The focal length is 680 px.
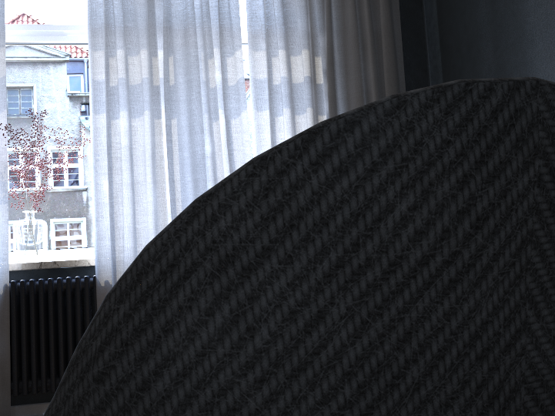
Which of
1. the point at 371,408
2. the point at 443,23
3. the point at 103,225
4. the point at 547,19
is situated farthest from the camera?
the point at 443,23

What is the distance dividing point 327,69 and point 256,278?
3.73 m

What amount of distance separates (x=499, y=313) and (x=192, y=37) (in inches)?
145

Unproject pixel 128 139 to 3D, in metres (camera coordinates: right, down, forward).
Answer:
(-0.82, -0.38, 3.80)

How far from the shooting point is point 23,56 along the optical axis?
4136mm

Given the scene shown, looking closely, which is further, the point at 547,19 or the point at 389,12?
the point at 389,12

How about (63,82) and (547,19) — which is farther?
(63,82)

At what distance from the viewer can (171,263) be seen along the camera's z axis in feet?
1.21

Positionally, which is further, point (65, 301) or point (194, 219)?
point (65, 301)

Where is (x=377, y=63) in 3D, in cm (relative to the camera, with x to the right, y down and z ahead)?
(60, -87, 409)

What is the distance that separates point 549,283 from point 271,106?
357 cm

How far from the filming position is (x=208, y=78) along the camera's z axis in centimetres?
384

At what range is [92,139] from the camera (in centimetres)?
377

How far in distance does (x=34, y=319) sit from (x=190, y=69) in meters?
1.58

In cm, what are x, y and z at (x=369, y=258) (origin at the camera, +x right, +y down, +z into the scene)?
(5, 3, 35)

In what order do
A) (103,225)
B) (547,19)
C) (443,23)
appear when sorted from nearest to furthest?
(547,19) → (103,225) → (443,23)

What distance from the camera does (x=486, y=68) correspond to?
355 centimetres

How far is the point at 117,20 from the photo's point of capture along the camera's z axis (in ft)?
12.7

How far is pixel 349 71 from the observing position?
403 cm

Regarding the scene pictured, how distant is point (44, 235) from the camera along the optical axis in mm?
3868

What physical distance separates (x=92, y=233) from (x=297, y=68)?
155 cm

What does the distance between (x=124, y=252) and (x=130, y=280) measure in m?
3.44

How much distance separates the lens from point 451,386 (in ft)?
1.21
